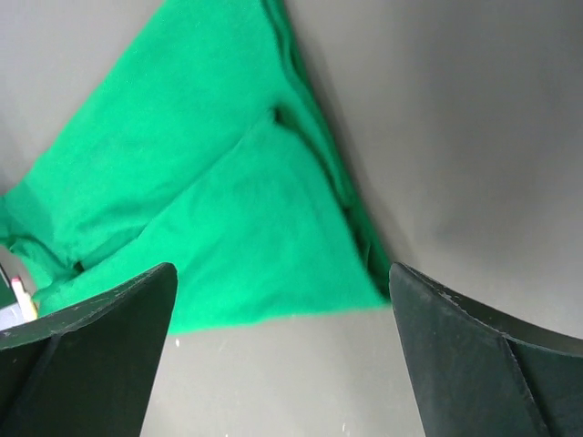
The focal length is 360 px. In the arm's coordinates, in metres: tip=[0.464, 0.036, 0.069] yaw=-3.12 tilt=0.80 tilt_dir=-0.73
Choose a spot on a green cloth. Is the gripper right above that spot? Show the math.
Green cloth: at (197, 163)
Going straight down, the gripper lands at: (334, 238)
Offset right in the picture ≈ -0.101 m
Offset up in the picture ≈ 0.025 m
Picture right, in the arm's axes = (cos(yaw), sin(yaw)) = (cos(-3.12), sin(-3.12)) = (-1.000, -0.022)
Picture up, in the arm's axes = (-sin(yaw), cos(yaw)) = (0.022, -1.000)
Move = offset right × picture right + offset up × picture up = -0.101 × (-1.000, -0.022) + 0.025 × (0.022, -1.000) = (0.102, -0.023) m
Goal = tip + move = (0.464, 0.036) + (0.102, -0.023) = (0.566, 0.013) m
Distance to move = √(0.102² + (-0.023)²) = 0.105 m
Lined up (within 0.02 m)? 0.105 ≥ 0.02, so no
